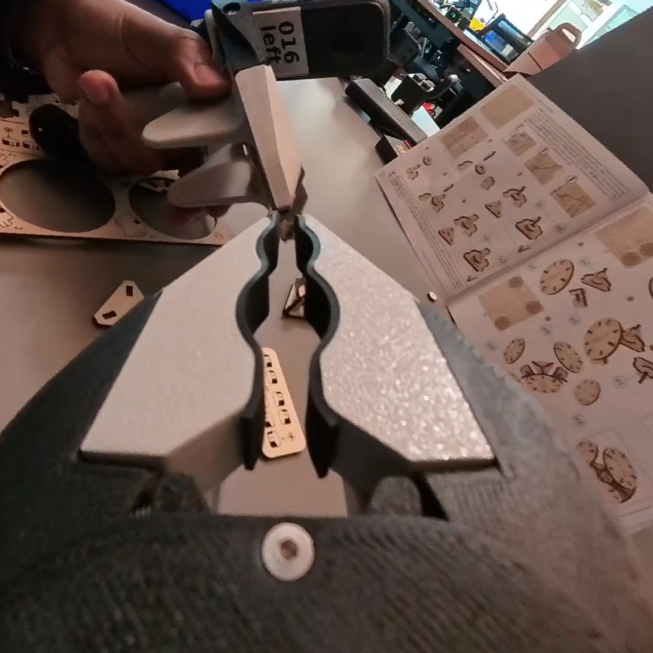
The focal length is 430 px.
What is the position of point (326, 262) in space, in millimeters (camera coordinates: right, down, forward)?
(0, -17, 107)

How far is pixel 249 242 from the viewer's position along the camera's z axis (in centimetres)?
11.2

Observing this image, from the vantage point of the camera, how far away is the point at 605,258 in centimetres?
32.9

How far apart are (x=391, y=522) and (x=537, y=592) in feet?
0.053

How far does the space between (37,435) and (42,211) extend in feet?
0.560

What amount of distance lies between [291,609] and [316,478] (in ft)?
0.549

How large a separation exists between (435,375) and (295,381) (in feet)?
0.529

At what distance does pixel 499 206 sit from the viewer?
1.247 ft

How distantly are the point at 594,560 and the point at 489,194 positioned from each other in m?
0.378

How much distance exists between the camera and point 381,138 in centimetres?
51.0

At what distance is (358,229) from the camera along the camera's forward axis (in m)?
0.376

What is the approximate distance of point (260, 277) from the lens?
10.0 cm

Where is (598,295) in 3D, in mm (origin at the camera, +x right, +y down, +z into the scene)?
(194, -26, 326)

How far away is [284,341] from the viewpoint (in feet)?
0.810

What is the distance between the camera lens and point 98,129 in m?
0.190

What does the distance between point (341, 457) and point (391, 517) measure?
0.056 ft

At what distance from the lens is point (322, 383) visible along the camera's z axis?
0.259ft

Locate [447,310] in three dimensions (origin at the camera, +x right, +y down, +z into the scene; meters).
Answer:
(0.104, -0.018, 0.386)
